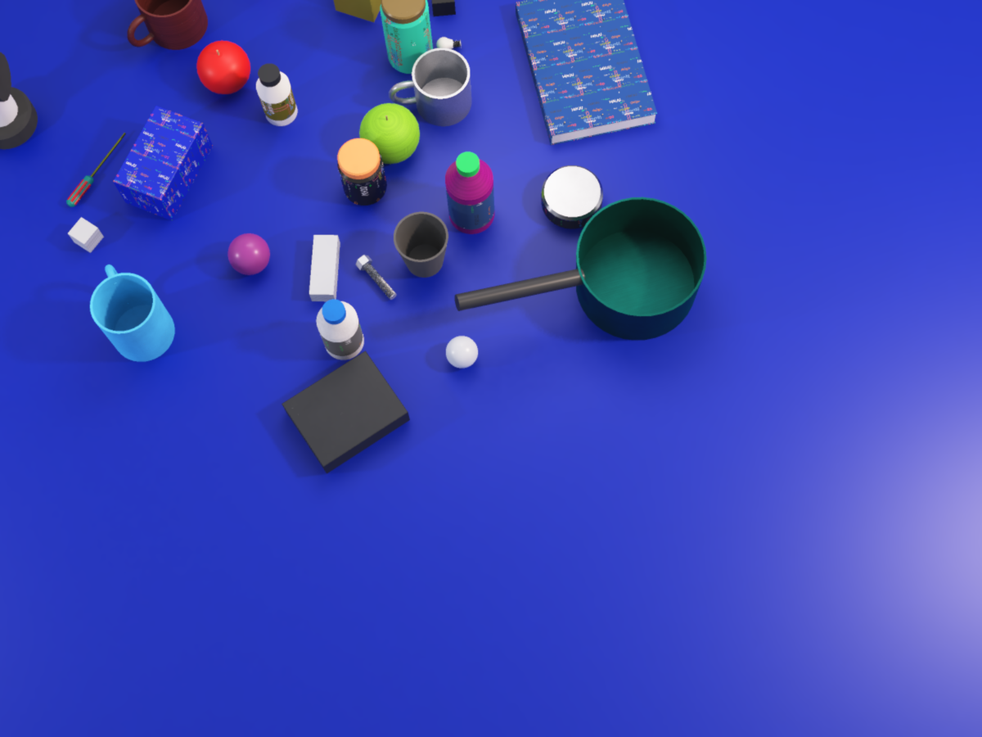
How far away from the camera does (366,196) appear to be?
1.937 m

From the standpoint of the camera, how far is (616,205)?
1.863 metres

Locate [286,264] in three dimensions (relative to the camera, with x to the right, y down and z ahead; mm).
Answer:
(-283, -143, 1941)

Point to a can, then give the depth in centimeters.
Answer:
[571, 196], 192.7 centimeters

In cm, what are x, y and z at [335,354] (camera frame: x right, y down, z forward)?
(-20.9, -1.9, 187.6)

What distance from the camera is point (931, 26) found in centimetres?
204.5

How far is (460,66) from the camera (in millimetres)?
1983

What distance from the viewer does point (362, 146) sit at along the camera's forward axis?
1.894m

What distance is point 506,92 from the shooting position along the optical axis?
2.024m

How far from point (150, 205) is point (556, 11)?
2.119ft

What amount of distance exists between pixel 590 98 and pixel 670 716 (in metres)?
0.855

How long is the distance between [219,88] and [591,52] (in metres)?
0.532

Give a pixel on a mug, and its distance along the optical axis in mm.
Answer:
(128,311), 1919 mm

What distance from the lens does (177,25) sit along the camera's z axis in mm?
2006

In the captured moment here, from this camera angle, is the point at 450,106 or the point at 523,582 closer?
the point at 523,582

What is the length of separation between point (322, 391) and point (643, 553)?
1.534 ft

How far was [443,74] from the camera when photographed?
2023mm

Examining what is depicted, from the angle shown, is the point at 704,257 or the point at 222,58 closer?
the point at 704,257

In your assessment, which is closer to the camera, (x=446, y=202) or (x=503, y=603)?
(x=503, y=603)
